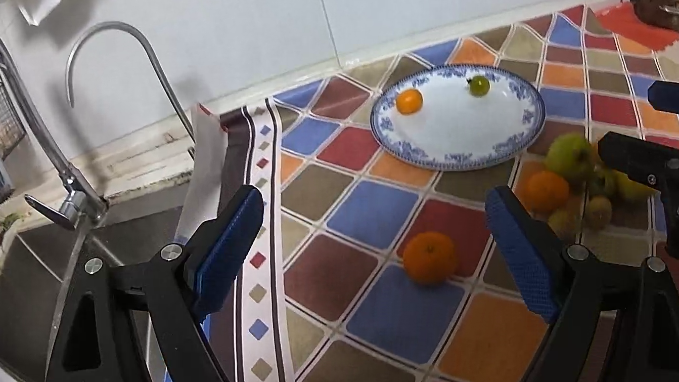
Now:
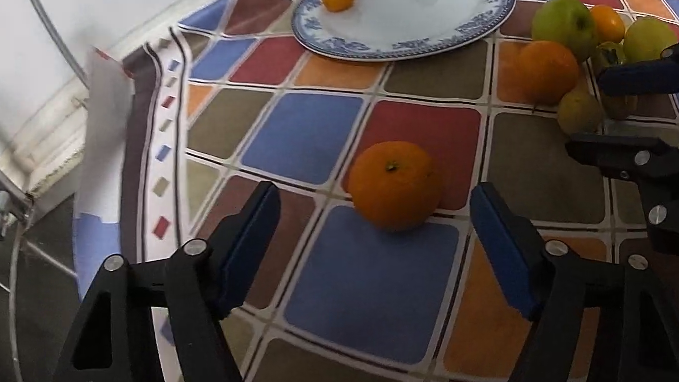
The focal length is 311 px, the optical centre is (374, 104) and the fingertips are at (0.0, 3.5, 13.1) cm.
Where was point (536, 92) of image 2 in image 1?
[536, 206]
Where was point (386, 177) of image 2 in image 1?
[425, 254]
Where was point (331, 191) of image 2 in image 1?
[389, 255]
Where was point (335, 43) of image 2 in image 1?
[403, 147]
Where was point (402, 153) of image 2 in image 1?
[438, 241]
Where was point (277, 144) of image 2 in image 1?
[354, 217]
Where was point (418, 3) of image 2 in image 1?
[469, 117]
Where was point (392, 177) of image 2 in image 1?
[429, 255]
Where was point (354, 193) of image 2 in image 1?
[404, 258]
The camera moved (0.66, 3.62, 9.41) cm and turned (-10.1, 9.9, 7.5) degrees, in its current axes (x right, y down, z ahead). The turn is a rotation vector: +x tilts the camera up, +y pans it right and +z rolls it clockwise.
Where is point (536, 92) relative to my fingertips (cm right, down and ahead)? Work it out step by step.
Same point in image 1: (536, 206)
Lens distortion: too large to triangulate
Estimated depth ~ 16.5 cm
Right of the camera ~ 9.5 cm
Down from the camera ~ -0.7 cm
From the fingertips = (right, down, depth) - fingertips = (9.5, -0.7, 16.5) - (0.0, 3.5, 13.1) = (9.5, -4.2, 3.4) cm
Between the fingers? no
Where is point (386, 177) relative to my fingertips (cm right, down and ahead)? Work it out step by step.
Same point in image 1: (425, 254)
Lens distortion: too large to triangulate
Estimated depth ~ 12.7 cm
Right of the camera = (x - centre x) * depth / focal length = (386 - 374) * 12.7 / 311 = 0.5 cm
Down from the camera = (y - centre y) * depth / focal length = (177 - 104) * 12.7 / 311 = 3.0 cm
From the fingertips = (right, down, depth) - fingertips = (0.5, 3.0, 12.7) - (0.0, 3.5, 13.1) = (0.5, -0.5, -0.4) cm
Between the fingers? yes
